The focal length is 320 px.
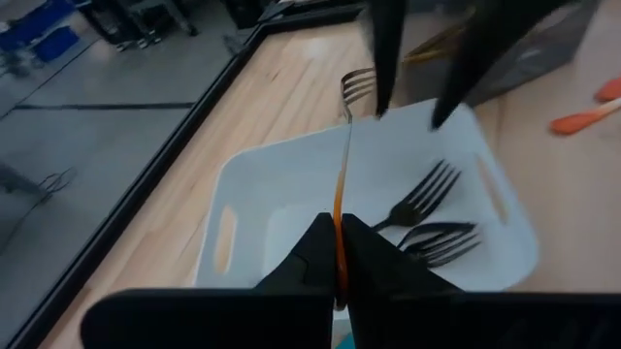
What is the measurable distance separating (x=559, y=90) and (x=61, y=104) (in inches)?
165.40

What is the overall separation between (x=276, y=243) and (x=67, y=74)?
4.832 metres

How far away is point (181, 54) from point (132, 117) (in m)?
0.874

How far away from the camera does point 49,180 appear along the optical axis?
7.640 ft

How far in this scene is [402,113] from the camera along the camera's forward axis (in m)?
0.233

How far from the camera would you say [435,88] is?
290 mm

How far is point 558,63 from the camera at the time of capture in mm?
305

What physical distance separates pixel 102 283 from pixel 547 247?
415 mm

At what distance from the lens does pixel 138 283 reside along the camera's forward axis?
0.321 meters

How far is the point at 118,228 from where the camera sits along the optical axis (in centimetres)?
37.8

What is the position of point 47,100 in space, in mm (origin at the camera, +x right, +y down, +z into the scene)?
(-2986, -868, 3498)

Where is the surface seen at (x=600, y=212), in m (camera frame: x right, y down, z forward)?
(0.203, 0.025, 0.220)

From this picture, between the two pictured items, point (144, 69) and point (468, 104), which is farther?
point (144, 69)

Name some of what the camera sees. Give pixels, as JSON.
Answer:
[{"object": "orange fork", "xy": [342, 184]}]

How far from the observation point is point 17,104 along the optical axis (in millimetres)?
3752

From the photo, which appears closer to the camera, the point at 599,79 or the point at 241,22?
the point at 599,79

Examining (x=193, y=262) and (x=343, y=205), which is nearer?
(x=343, y=205)

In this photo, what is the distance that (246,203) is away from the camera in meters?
0.279
